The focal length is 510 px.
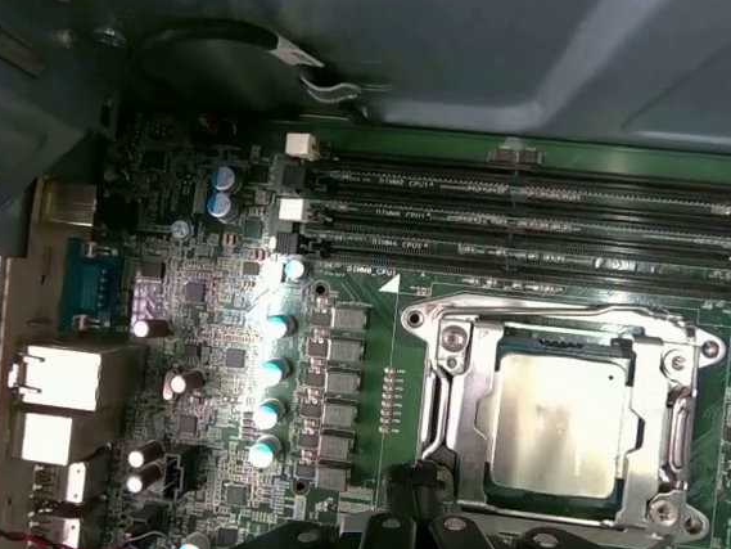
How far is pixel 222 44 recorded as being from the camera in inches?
4.97

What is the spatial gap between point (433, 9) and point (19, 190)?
0.110m

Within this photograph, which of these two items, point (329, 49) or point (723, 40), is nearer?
point (723, 40)

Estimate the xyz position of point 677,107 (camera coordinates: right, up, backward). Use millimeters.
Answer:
(84, 45, -138)

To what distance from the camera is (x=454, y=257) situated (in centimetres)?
16.8

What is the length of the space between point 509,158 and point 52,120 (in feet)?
0.427

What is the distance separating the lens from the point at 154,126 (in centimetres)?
17.7

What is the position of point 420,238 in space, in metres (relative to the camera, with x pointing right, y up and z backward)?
(0.018, 0.012, -0.169)

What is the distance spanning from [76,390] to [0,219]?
0.052 meters

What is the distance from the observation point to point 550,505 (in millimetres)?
159

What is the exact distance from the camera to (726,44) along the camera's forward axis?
0.106m

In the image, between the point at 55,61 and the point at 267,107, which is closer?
the point at 55,61

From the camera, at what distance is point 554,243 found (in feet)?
0.544

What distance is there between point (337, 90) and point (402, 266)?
0.059 m

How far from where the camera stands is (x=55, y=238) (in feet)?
0.516

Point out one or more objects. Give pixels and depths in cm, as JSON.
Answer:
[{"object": "motherboard", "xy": [207, 351], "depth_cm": 17.3}, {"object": "cpu cover", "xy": [677, 421], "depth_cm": 15.6}]

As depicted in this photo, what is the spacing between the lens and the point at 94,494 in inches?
6.50

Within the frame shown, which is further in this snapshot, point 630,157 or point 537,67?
point 630,157
